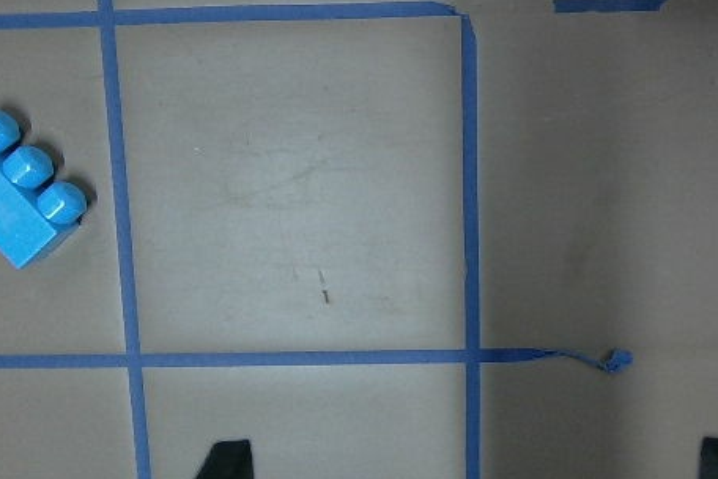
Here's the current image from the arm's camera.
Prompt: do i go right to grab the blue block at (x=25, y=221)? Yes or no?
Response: No

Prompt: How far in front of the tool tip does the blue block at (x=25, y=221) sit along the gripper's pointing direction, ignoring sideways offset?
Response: 31 cm

